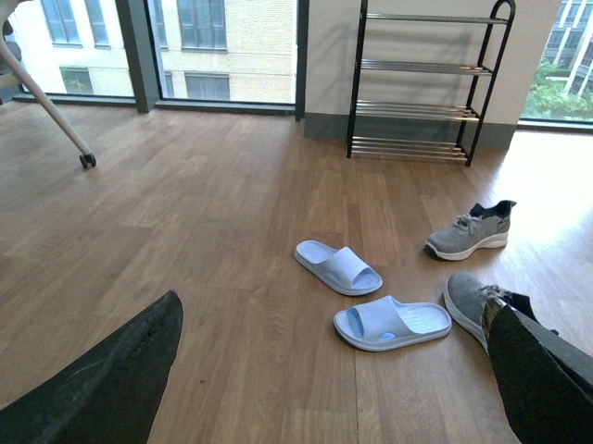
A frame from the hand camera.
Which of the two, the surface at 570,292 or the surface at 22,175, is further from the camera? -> the surface at 22,175
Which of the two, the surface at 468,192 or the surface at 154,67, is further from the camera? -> the surface at 154,67
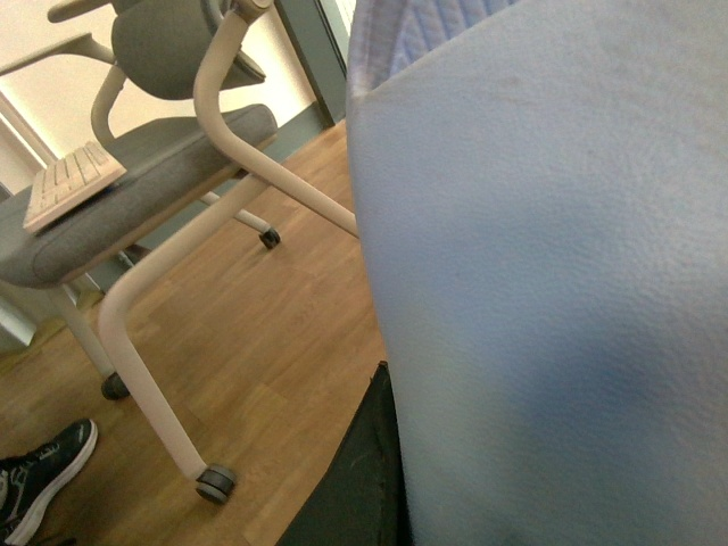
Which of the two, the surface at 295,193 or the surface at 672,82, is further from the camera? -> the surface at 295,193
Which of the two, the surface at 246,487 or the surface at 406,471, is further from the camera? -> the surface at 246,487
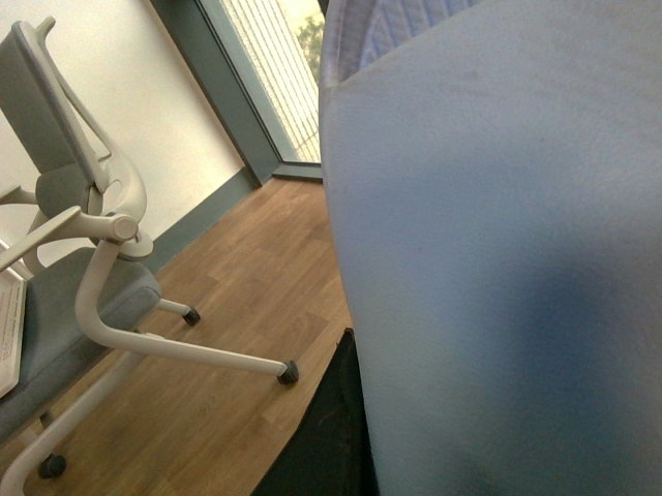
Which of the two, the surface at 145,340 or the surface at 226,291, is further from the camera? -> the surface at 226,291
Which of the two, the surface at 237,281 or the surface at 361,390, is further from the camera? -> the surface at 237,281
